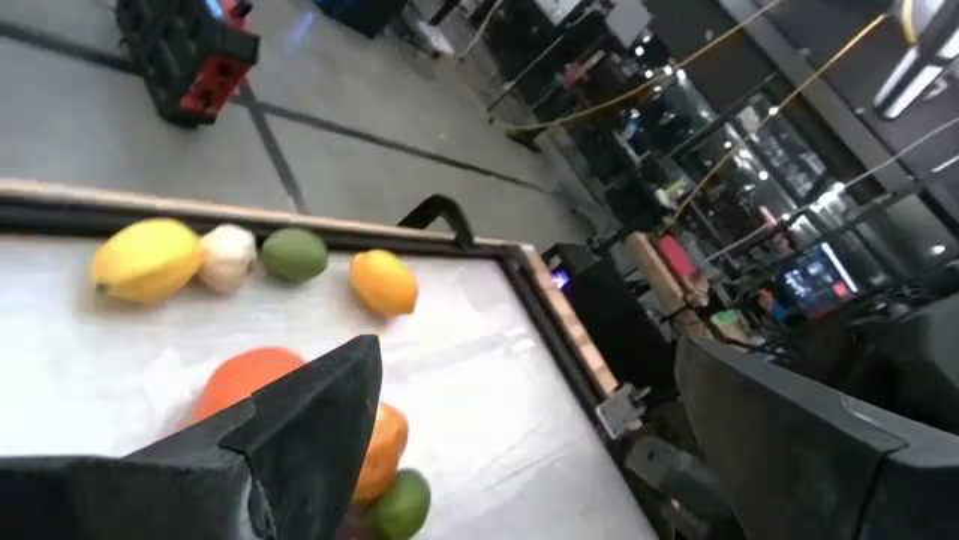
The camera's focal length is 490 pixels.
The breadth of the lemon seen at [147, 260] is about 2.4 inches.
